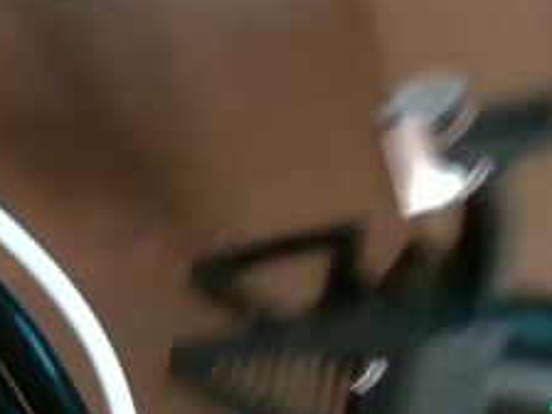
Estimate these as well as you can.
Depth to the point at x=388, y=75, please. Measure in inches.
39.3
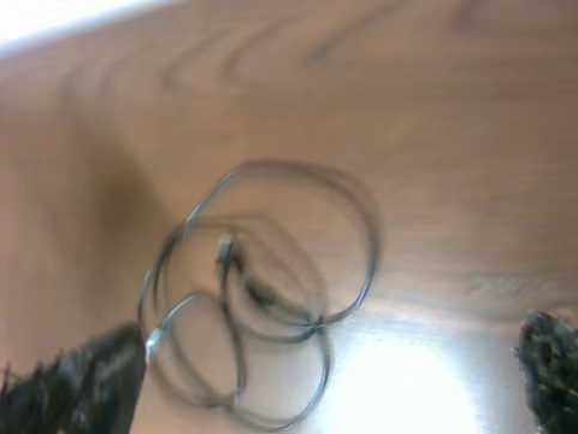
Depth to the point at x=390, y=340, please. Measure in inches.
13.7
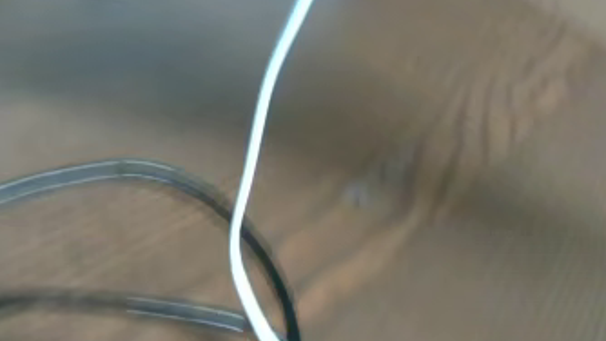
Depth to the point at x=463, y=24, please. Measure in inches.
24.8
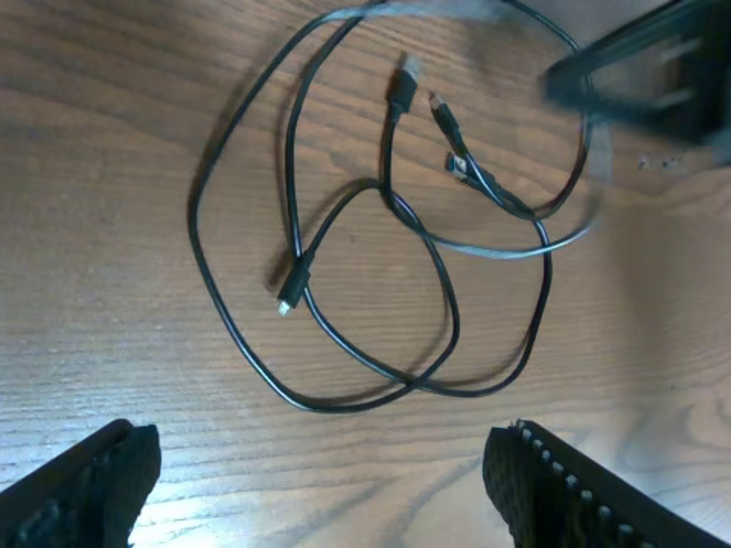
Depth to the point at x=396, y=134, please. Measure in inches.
12.1
